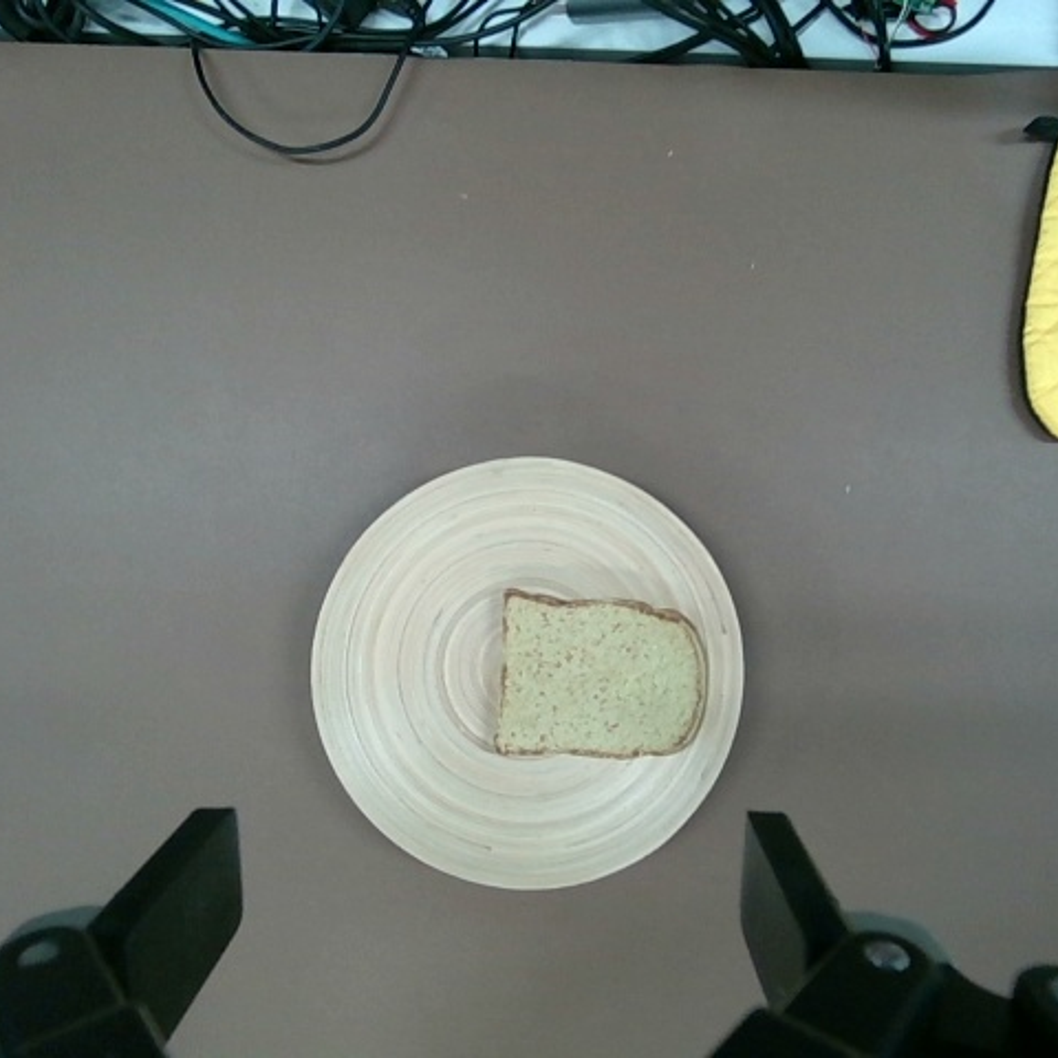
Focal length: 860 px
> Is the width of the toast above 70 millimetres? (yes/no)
Yes.
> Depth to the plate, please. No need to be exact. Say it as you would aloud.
Six hundred seventeen millimetres.
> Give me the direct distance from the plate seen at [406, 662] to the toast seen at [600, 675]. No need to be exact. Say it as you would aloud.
One hundred forty millimetres.
